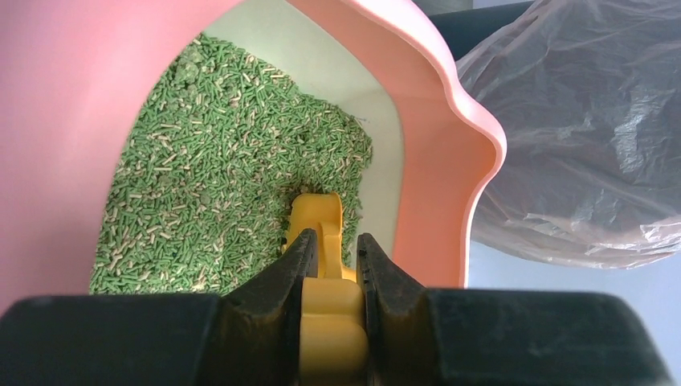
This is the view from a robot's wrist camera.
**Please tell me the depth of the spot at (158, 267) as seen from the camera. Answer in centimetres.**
18.5

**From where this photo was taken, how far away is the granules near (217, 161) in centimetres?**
20.8

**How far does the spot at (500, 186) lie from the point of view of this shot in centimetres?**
26.8

